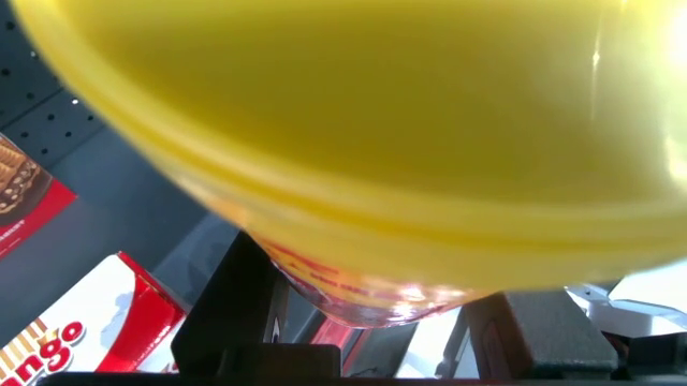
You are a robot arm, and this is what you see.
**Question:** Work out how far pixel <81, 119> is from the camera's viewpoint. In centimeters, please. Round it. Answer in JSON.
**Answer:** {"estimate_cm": 34}

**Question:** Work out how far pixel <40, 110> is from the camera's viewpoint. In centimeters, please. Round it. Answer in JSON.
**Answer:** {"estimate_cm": 30}

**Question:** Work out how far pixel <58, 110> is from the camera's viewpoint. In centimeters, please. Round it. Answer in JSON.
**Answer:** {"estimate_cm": 31}

